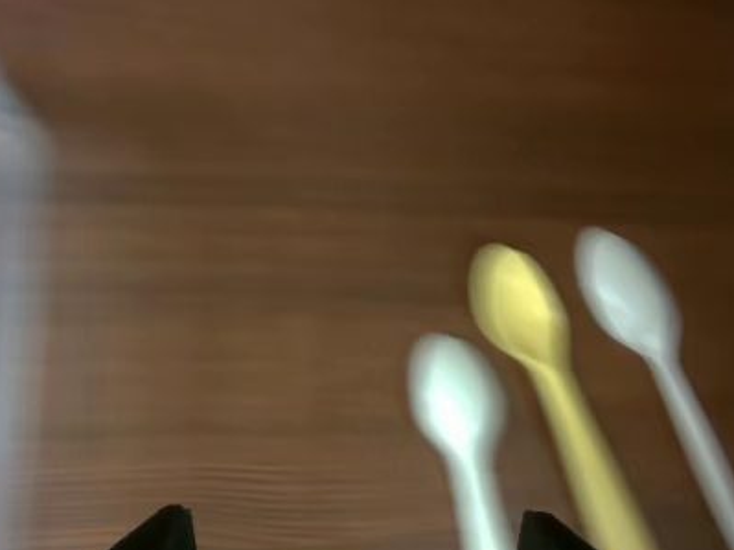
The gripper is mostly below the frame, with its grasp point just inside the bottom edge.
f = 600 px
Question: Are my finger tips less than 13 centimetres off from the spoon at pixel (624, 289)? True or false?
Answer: False

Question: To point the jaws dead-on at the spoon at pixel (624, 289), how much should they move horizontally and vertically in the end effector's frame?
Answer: 12.8 centimetres right; 3.5 centimetres down

